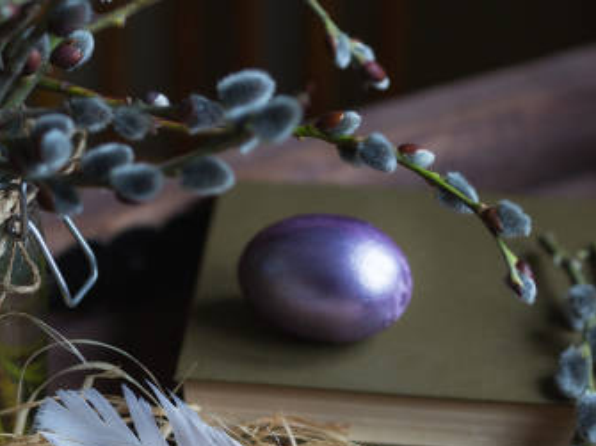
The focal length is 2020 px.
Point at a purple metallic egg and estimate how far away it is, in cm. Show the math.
Location: (326, 278)
Endpoints: (241, 265), (411, 290)
Span in pixels = sqrt((411 - 241)^2 + (290 - 265)^2) = 172 px
True span ≈ 6.2 cm
Distance = focal length * true span / span in pixels = 2020 * 6.2 / 172 = 72.8 cm
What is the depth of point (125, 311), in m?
0.81
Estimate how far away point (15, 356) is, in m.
0.68
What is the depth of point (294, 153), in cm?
91.5
